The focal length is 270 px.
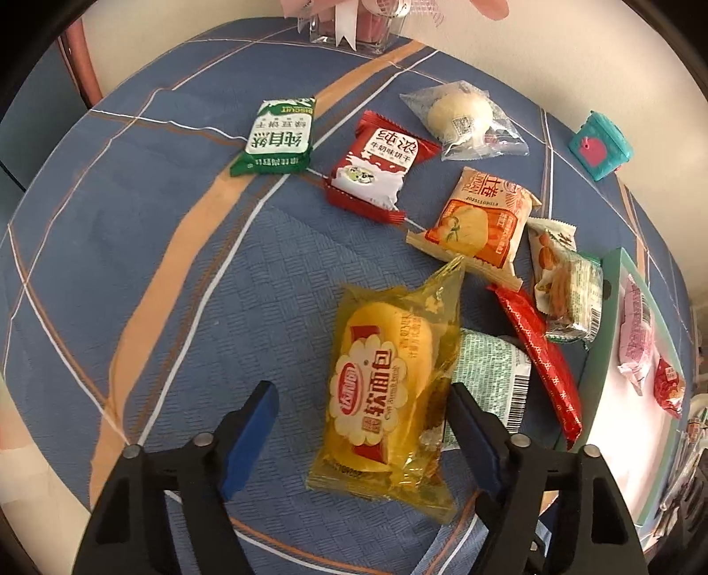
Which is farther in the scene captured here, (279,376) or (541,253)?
(541,253)

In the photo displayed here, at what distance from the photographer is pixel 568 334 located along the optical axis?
141mm

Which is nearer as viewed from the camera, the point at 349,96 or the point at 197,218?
the point at 197,218

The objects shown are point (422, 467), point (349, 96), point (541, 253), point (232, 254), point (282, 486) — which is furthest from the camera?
point (349, 96)

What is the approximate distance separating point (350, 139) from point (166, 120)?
0.19 metres

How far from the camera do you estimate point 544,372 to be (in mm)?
123

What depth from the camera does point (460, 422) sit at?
0.295ft

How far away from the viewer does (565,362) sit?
0.500 feet

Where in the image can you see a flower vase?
(354,22)

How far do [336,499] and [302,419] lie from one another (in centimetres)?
4.9

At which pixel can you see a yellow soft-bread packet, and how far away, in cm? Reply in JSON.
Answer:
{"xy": [390, 393], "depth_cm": 9.5}

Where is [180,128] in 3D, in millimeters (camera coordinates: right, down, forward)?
(-161, -165, 165)

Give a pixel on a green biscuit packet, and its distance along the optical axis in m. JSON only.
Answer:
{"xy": [277, 137], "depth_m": 0.144}

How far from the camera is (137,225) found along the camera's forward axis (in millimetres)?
139

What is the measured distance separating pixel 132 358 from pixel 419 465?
6.53 inches

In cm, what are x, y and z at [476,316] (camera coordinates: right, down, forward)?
(7.4, 0.4, 15.9)

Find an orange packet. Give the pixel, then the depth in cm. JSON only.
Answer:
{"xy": [479, 218], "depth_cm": 14.2}

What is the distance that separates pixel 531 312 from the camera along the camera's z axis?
146 mm

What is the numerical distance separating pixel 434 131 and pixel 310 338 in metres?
0.19

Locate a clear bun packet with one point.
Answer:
(460, 117)

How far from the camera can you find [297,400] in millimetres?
132

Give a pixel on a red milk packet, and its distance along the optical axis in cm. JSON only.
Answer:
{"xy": [376, 166], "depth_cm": 14.8}

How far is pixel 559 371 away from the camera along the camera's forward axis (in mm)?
129
